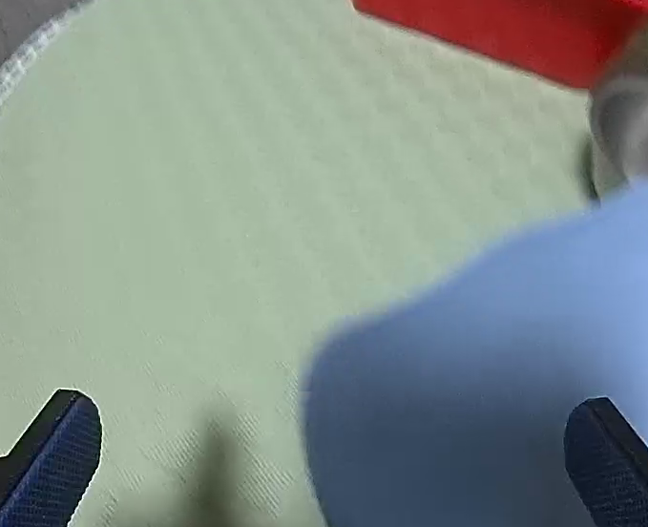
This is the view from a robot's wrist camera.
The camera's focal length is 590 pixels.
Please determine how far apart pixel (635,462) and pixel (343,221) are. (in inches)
Around 5.3 in.
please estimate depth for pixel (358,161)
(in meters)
The camera is 0.220 m from pixel (358,161).
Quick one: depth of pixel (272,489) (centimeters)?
It's about 14.5 cm away.
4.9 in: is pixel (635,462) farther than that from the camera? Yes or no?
no
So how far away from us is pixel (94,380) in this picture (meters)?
Looks like 0.157 m.
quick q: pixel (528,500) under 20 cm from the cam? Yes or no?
yes
